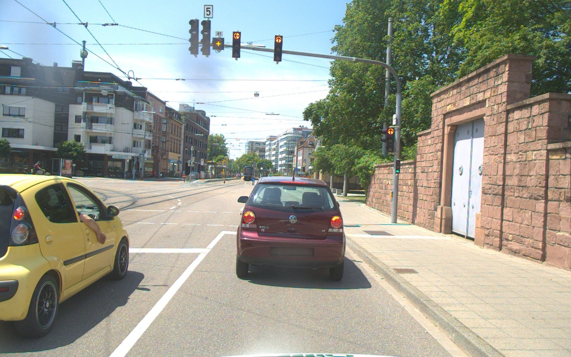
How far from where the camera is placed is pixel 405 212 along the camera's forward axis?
17.5 meters

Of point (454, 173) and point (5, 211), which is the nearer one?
point (5, 211)

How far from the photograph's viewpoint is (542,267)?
7.76 meters

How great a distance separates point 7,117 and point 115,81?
1666 cm

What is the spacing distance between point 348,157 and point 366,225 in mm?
27669

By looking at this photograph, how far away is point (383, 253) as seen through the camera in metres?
9.23

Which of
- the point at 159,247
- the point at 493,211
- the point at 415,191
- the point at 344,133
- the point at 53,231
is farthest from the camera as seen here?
the point at 344,133

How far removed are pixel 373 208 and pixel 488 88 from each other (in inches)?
474

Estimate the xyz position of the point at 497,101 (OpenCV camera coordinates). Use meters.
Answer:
(4.46, -1.52, 10.34)

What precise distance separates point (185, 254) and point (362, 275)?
10.8ft

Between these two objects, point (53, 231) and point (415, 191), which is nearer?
point (53, 231)

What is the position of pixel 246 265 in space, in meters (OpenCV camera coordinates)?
(-0.63, 1.24, 6.93)

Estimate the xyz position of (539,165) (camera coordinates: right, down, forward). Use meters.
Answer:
(4.49, -0.17, 8.65)

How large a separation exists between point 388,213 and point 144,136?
63757 millimetres

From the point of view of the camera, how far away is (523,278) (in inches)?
272

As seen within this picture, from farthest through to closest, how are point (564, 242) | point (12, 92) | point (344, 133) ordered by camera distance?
point (12, 92) → point (344, 133) → point (564, 242)

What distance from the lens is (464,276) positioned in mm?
6955

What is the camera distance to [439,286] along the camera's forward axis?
20.9 ft

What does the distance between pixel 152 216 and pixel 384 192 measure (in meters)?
10.3

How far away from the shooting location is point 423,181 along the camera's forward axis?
1541cm

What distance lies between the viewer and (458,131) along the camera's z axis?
43.5 feet

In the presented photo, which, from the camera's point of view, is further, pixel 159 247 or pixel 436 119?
pixel 436 119

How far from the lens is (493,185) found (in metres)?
10.4
